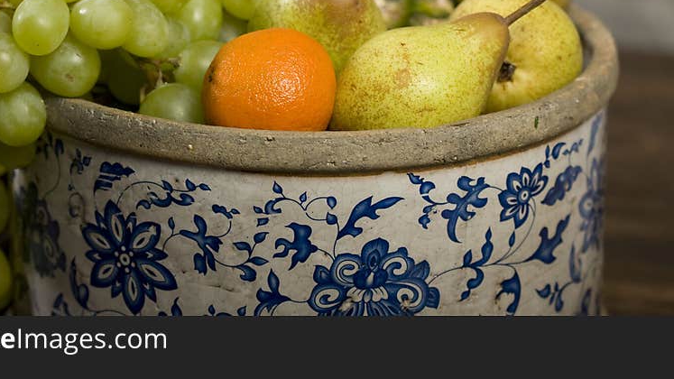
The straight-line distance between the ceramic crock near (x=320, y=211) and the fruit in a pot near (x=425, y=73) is 8.3 cm.
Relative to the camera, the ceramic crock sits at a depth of 60.7 cm.
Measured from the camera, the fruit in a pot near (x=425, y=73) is 64.5 cm away.
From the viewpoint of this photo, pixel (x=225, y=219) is 61.3 cm away.
